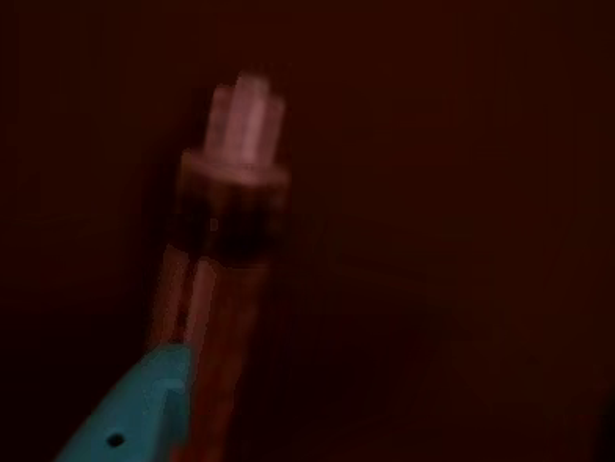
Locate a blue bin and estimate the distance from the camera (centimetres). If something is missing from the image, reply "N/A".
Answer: N/A
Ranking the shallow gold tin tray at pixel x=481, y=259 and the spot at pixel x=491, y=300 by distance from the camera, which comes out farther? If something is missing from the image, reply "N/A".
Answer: N/A
